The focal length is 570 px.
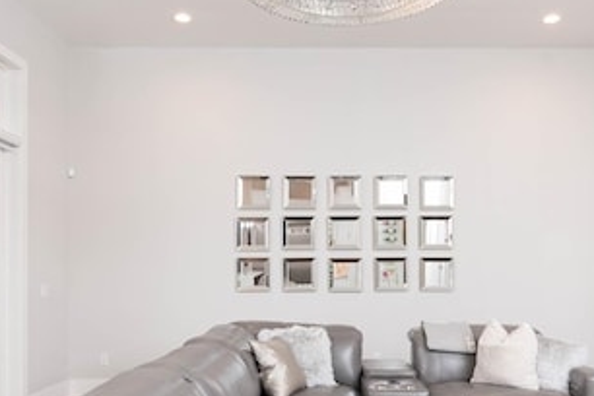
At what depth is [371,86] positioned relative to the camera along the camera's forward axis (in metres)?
5.90

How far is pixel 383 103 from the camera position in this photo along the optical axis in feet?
19.3

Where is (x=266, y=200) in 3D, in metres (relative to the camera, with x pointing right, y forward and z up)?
(-0.29, 5.77, -0.05)

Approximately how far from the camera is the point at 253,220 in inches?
227

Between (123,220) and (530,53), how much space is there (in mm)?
4458

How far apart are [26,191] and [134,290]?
4.66 feet

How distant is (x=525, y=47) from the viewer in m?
5.80

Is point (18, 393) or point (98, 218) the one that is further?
point (98, 218)

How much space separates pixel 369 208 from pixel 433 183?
2.28 ft

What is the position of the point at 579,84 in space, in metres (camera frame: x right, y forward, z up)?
(2.86, 5.78, 1.12)

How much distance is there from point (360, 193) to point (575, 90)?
94.8 inches

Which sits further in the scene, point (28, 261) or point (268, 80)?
point (268, 80)

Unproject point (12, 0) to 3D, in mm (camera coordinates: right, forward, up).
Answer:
(-2300, 4947, 1568)

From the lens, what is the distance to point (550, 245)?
18.4 feet

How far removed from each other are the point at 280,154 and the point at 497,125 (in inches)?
87.4

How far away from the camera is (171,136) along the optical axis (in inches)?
234

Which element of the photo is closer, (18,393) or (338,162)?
(18,393)

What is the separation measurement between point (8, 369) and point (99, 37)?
3.19 m

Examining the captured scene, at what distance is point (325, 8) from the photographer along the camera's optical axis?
2.94 metres

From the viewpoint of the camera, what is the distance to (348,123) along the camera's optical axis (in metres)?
5.87

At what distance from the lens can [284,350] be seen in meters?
3.49
